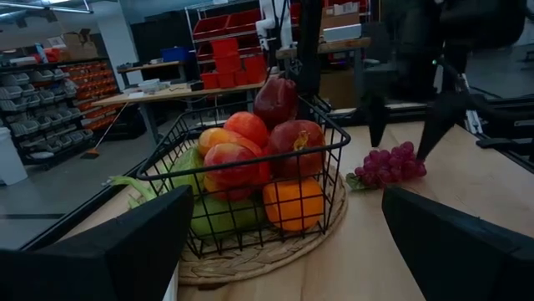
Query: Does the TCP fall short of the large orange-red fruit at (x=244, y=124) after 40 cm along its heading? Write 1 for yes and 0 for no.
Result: 0
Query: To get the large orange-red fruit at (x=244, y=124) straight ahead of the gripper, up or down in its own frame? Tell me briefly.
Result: The gripper should go down.
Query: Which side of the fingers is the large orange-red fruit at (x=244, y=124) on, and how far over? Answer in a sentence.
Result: The lateral offset of the large orange-red fruit at (x=244, y=124) from the gripper fingertips is 4.6 cm to the left.
